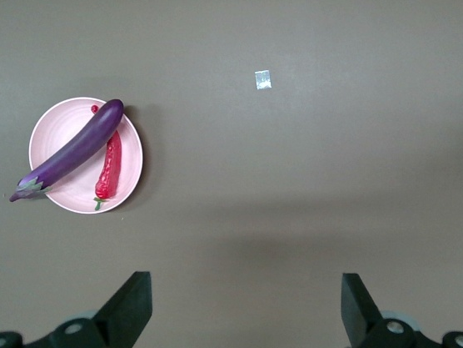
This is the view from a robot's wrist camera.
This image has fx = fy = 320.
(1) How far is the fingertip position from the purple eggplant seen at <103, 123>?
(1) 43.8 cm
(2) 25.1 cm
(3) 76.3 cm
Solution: 1
